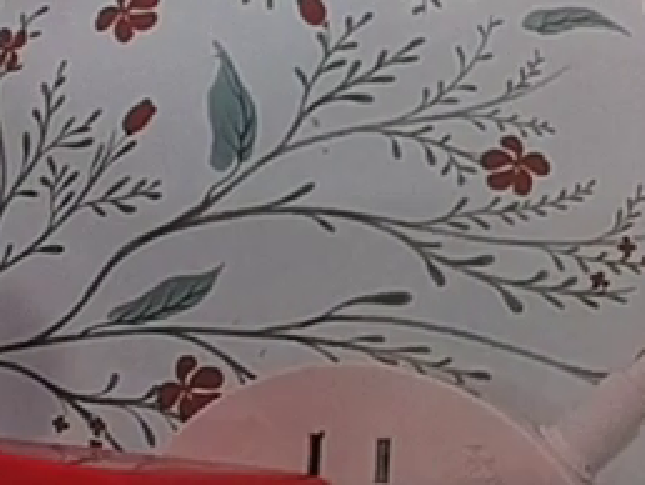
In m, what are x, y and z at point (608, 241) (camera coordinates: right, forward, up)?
(0.063, 0.181, 0.000)

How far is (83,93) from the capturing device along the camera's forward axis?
20.9cm

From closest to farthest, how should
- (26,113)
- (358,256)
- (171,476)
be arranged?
(171,476) < (358,256) < (26,113)

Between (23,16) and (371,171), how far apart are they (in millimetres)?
106

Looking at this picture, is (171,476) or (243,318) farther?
(243,318)

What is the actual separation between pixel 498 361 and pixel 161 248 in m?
0.081

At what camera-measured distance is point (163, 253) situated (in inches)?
7.75

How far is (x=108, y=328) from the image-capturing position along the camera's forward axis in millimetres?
195

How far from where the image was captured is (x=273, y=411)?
0.149 metres

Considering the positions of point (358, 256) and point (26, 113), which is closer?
point (358, 256)

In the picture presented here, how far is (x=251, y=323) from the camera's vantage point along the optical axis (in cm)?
19.0

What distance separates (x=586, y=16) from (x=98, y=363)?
0.463 feet

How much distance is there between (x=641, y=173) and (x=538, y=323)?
0.137 ft

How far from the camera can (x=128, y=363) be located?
0.193 m

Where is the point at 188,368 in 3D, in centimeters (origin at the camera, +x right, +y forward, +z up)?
(-3.1, 19.1, -2.8)

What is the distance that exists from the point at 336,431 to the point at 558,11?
11.4cm

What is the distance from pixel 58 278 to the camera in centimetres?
20.0

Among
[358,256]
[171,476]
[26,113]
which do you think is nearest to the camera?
[171,476]

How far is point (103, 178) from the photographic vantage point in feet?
0.666

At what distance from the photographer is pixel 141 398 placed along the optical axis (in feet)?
0.626

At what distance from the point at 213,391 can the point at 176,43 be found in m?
0.085

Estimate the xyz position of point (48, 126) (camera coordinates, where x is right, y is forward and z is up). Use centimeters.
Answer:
(-7.0, 20.8, 2.9)
